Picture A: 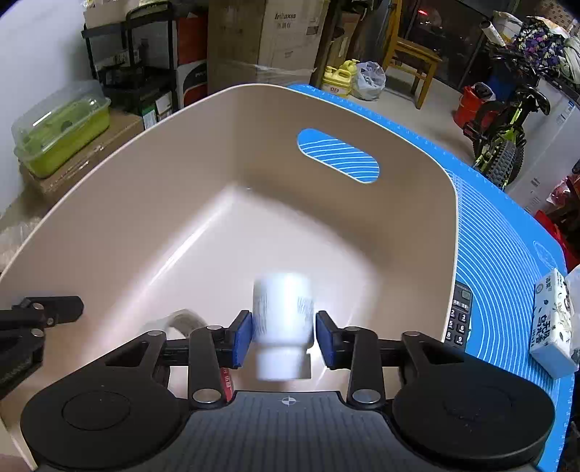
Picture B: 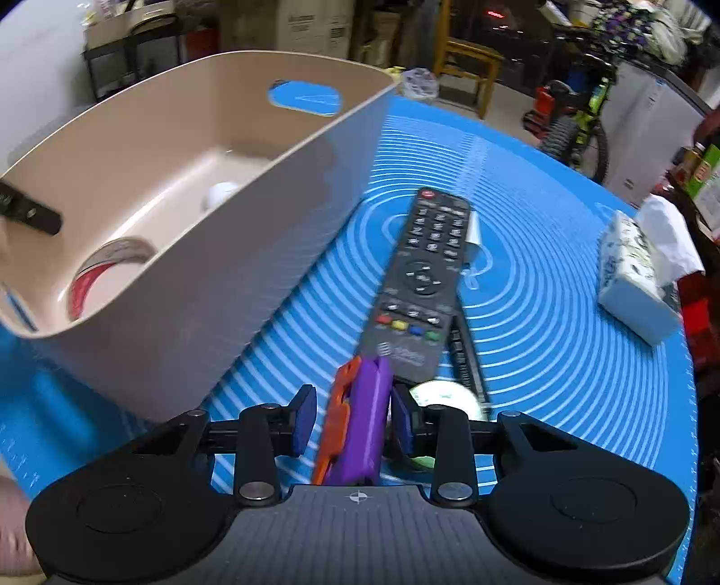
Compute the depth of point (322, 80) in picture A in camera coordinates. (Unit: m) 1.161 m
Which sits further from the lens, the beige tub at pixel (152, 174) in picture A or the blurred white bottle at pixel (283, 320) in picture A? the beige tub
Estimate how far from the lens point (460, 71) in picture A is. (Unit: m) 1.977 m
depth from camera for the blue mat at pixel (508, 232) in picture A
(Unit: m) 0.340 m
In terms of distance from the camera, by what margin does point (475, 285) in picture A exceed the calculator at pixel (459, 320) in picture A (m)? 0.067 m
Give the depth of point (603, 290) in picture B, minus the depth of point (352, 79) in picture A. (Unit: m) -0.966 m
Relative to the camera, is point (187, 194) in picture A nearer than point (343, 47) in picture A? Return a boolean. true
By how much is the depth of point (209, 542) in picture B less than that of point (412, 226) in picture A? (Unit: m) 0.170 m
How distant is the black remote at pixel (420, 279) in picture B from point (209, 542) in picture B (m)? 0.198 m
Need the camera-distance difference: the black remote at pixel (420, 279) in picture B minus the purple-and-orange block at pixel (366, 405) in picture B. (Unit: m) 0.087 m
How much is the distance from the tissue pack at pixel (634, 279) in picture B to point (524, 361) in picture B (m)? 0.143 m
